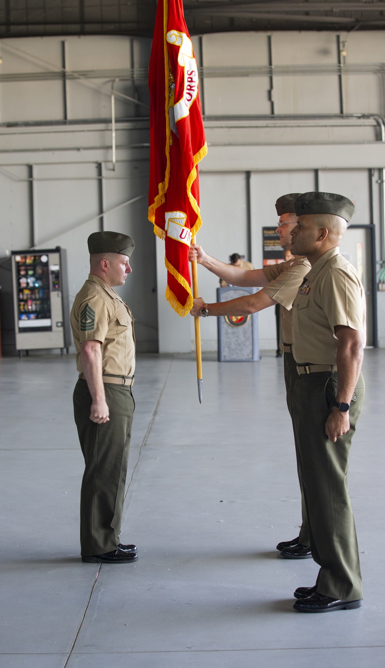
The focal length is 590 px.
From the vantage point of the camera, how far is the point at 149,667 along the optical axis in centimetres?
202

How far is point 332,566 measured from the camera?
8.00 feet

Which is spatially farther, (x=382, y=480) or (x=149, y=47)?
(x=149, y=47)

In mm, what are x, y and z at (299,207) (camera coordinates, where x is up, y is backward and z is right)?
(543, -2553, 460)

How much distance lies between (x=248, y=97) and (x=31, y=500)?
11.0 meters

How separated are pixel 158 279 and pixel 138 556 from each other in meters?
9.63

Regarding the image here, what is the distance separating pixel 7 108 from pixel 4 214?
2280 millimetres

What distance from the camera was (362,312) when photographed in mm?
2404

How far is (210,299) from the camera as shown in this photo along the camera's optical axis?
1281 centimetres

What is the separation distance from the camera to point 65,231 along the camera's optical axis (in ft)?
42.1

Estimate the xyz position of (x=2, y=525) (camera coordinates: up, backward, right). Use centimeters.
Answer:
(-111, -343, -110)

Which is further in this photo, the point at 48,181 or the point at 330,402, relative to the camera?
the point at 48,181

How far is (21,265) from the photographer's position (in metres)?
12.3

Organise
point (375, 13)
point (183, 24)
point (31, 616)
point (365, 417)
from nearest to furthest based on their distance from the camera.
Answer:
point (31, 616) < point (183, 24) < point (365, 417) < point (375, 13)

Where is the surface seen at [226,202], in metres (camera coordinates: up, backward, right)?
(2.82, -12.70, 0.73)

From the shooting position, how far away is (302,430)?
2.48 metres

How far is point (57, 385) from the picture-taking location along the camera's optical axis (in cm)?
855

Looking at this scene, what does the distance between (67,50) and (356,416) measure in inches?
490

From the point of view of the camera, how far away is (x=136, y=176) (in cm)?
1271

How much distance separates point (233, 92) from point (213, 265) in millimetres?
10083

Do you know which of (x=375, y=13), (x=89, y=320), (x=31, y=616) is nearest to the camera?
(x=31, y=616)

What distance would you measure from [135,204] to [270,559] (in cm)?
1075
